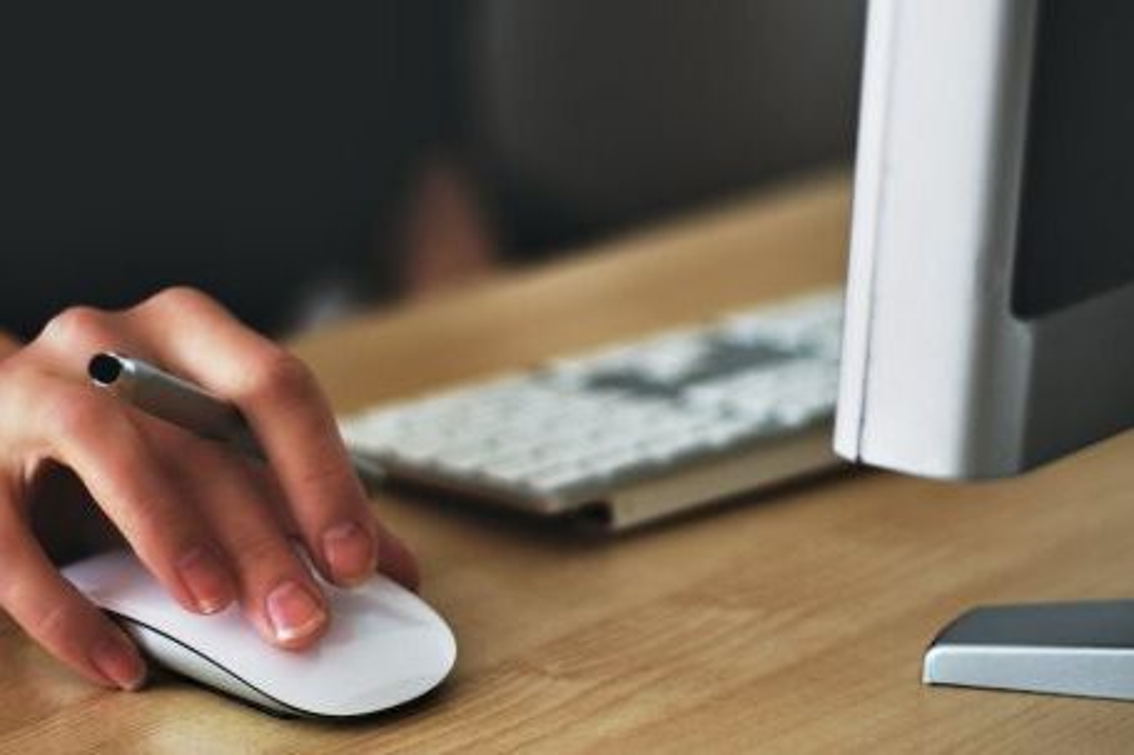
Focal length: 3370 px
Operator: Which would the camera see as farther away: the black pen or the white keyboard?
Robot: I think the white keyboard.
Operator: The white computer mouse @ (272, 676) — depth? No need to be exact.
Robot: Roughly 87 cm.
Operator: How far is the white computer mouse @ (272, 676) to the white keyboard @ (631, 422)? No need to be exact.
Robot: ~24 cm
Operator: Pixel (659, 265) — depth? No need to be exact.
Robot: Roughly 142 cm.
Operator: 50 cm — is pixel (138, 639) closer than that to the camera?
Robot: No
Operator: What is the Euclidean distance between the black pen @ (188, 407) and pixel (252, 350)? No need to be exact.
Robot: About 3 cm, straight-line.
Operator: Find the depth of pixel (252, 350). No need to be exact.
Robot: That's 93 cm.
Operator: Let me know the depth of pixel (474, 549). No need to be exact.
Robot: Around 102 cm.
